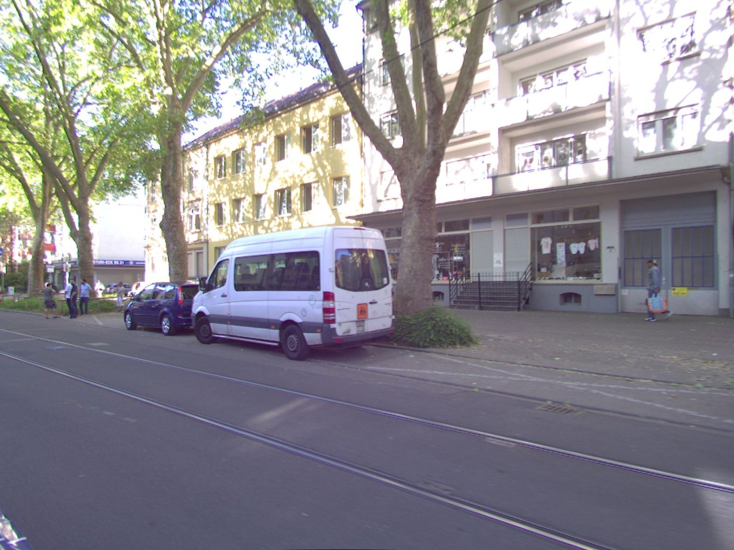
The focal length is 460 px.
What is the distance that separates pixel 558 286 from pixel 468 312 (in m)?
3.63

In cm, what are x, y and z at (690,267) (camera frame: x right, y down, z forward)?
(1103, -23, 1627)

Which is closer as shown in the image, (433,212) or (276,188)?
(433,212)

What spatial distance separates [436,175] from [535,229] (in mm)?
10457

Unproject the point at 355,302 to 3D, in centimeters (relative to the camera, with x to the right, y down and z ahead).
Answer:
(-23, 50, 869)

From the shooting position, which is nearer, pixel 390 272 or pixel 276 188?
pixel 390 272

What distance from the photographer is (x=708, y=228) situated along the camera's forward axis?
52.3ft

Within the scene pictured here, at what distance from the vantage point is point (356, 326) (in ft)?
28.6

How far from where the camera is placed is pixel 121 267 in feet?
179

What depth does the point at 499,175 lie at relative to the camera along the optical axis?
2040cm

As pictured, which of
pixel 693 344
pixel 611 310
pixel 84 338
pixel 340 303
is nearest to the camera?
pixel 340 303

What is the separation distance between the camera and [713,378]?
23.3 feet

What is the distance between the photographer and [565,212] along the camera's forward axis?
21.7 metres

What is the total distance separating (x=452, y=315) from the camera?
10.5 m

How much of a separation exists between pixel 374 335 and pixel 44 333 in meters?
12.9

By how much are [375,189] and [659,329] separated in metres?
15.5

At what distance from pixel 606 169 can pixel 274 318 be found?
14.1 meters

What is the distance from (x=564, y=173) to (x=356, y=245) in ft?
41.7

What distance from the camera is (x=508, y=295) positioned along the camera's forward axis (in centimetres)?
1924

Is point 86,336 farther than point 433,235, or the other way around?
point 86,336

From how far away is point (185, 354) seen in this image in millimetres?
10358

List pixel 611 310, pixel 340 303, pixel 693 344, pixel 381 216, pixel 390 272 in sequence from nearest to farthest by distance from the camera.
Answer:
pixel 340 303, pixel 390 272, pixel 693 344, pixel 611 310, pixel 381 216

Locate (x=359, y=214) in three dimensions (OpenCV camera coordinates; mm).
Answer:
(-424, -3328, 25820)
